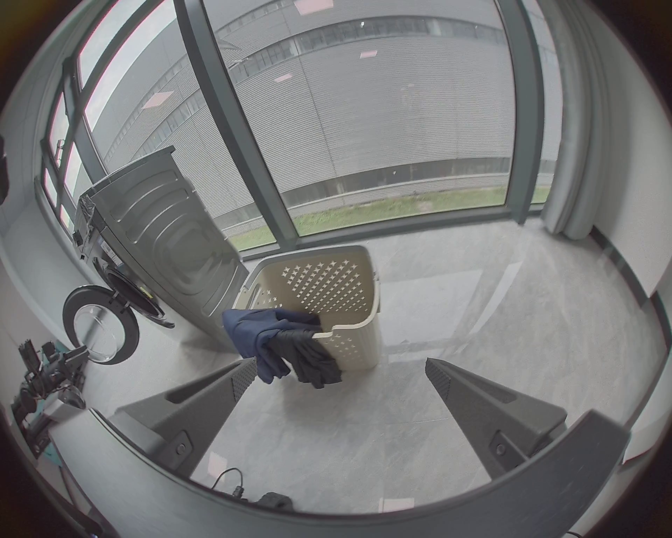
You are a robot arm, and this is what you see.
Between pixel (487, 209) and pixel (441, 343), how far is it, in metres? A rough figure will do. Format: JSON Answer: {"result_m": 0.97}
how far apart pixel (306, 177) and pixel (405, 405)
Give it in metres. A rough figure will do. Format: JSON Answer: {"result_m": 1.11}
how far apart pixel (186, 211) and pixel (320, 394)
Give it in metres. A rough figure will do. Format: JSON Answer: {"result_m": 0.82}
Tell me the distance between the camera and pixel (306, 177). Give it in metres. A rough figure will do. Format: JSON Answer: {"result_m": 0.94}
Looking at this photo, would you say pixel (186, 211) is nearer to the camera than pixel (394, 123)? Format: JSON Answer: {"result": true}
Between pixel (441, 343) and pixel (405, 405), which is at greater depth? Format: JSON Answer: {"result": "pixel (441, 343)"}
